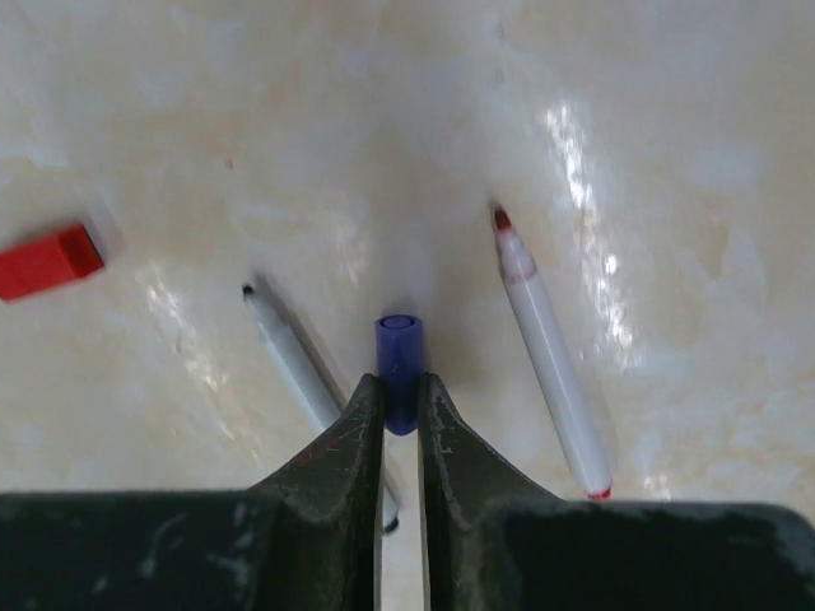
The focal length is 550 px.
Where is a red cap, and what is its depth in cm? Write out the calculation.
Location: (54, 260)
Edges: (20, 244), (37, 292)
Size in pixels = √((37 − 20)² + (292 − 244)²) = 51 px
Actual size ≈ 1.2 cm
Depth = focal length × actual size / size in pixels = 550 × 1.2 / 51 = 12.9 cm
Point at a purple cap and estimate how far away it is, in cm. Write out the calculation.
Location: (399, 327)
Edges: (399, 314), (404, 434)
Size in pixels = √((404 − 399)² + (434 − 314)²) = 120 px
Actual size ≈ 3.3 cm
Depth = focal length × actual size / size in pixels = 550 × 3.3 / 120 = 15.1 cm
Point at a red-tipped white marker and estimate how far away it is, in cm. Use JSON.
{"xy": [545, 344], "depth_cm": 14.0}
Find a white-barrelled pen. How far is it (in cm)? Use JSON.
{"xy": [279, 340], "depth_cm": 14.6}
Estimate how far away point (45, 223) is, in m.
0.142
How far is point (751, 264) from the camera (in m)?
0.134
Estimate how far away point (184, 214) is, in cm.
13.9
